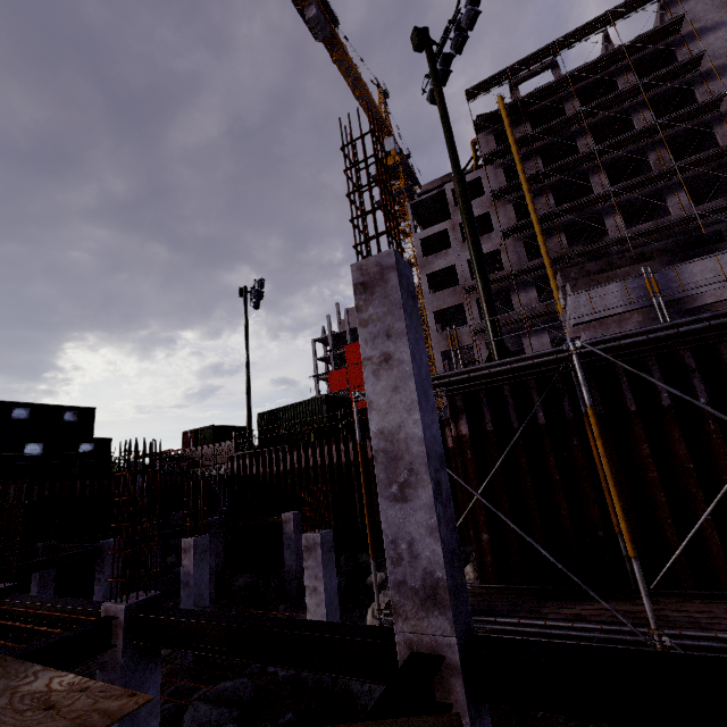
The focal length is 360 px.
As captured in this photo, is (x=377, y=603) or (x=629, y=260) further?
(x=629, y=260)

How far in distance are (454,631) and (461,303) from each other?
32394mm

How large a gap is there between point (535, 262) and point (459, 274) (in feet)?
21.1

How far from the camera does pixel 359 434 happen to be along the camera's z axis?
7215 mm

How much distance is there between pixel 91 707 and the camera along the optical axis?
304 centimetres

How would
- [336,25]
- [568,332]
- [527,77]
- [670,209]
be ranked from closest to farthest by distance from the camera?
[568,332] → [670,209] → [527,77] → [336,25]

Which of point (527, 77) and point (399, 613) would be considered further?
point (527, 77)

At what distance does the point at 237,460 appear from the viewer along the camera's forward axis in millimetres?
21609

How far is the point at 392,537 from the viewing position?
3676 millimetres

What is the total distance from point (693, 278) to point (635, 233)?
22.1m

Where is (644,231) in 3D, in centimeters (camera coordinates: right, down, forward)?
(2015, -948, 2605)

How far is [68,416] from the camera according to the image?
2636 centimetres

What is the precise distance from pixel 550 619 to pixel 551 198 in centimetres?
3427

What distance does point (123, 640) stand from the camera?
17.3ft

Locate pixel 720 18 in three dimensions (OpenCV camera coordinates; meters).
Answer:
(27.33, -26.38, 27.81)

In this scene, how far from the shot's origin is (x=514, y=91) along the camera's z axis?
114 feet

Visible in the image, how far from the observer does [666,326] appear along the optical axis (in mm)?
5414

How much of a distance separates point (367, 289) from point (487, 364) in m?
2.97

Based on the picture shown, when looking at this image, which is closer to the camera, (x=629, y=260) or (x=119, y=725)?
(x=119, y=725)

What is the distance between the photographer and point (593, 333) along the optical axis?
9.97m

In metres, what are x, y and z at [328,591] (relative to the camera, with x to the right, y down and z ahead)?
(-0.90, 5.93, 9.47)

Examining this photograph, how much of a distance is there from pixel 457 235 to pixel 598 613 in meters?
33.9

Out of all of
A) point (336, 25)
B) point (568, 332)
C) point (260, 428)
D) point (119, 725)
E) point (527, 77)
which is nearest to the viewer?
point (119, 725)
